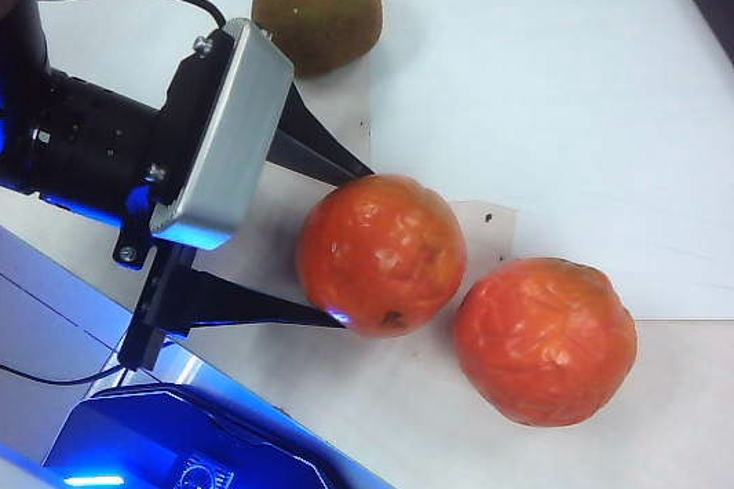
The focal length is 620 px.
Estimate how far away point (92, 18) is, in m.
0.408
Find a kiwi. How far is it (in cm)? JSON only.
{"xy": [322, 18], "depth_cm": 33.1}
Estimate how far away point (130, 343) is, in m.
0.275
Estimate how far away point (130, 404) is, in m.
1.041
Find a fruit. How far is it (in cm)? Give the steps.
Position in the image: (546, 331)
Edge pixels: (498, 269), (594, 412)
Size in pixels = √((594 - 498)² + (412 - 269)²) = 172 px
Actual size ≈ 7.4 cm
Depth = focal length × actual size / size in pixels = 620 × 7.4 / 172 = 26.7 cm
